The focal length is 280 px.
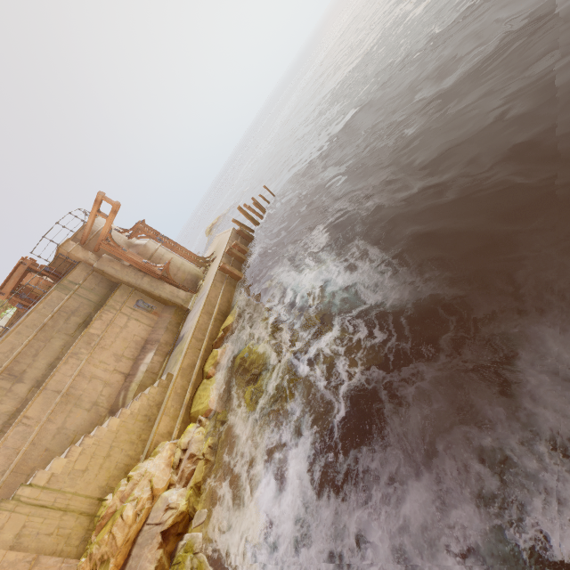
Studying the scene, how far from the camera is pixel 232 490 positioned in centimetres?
744

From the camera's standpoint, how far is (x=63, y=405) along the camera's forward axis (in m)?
10.7

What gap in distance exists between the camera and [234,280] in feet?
55.1

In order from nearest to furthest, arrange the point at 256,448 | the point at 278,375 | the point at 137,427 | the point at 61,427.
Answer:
the point at 256,448 < the point at 278,375 < the point at 137,427 < the point at 61,427

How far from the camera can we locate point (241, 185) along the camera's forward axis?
5809 centimetres

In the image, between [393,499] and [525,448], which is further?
[393,499]

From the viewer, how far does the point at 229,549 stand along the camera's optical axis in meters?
6.52

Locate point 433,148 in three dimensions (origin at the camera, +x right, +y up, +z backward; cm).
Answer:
(501, 462, -963)

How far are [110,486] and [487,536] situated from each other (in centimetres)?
935

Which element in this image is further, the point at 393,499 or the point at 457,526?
the point at 393,499

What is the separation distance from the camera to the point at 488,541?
11.7 ft

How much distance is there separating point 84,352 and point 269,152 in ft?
149

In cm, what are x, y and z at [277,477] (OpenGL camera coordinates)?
(-18, -448, -662)

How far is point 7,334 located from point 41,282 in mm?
3424

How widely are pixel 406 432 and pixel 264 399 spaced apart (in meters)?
4.38

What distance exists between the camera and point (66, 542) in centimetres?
716

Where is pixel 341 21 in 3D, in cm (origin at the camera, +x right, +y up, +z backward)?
(1493, 6949, -7525)

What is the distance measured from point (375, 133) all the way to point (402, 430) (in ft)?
46.7

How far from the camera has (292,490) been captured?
614cm

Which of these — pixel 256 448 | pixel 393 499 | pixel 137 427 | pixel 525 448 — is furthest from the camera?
pixel 137 427

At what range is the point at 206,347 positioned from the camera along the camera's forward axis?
1289 centimetres

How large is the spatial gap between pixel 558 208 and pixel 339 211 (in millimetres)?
8390

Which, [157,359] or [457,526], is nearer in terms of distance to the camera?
[457,526]
